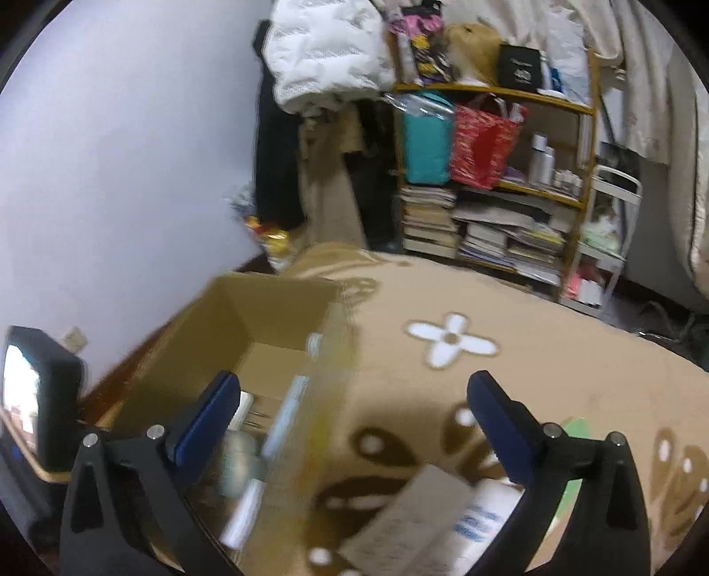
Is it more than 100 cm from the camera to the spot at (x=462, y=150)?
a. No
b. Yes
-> a.
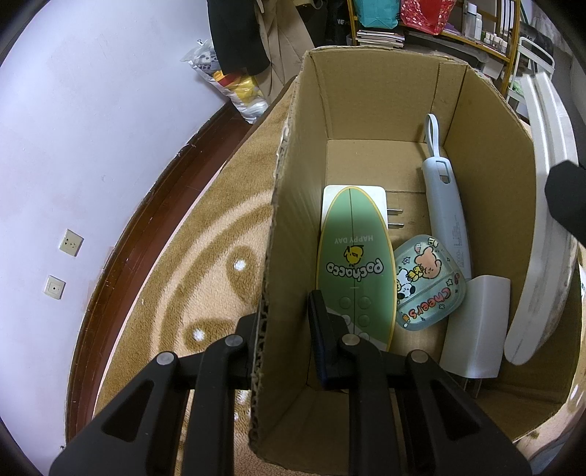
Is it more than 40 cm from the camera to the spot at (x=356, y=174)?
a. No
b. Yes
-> a.
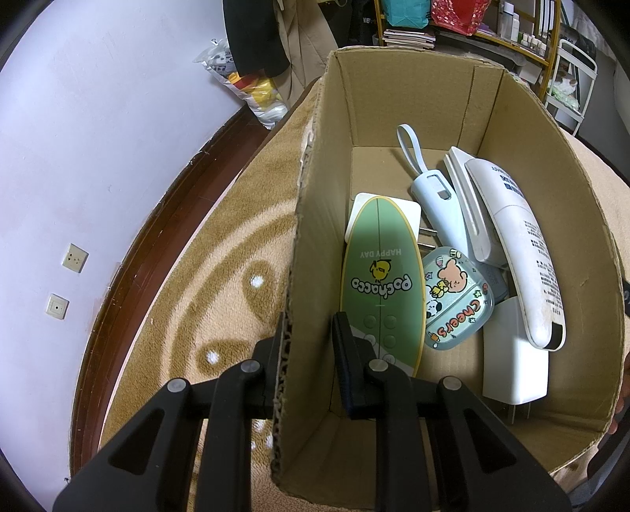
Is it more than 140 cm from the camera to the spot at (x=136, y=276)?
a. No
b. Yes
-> a.
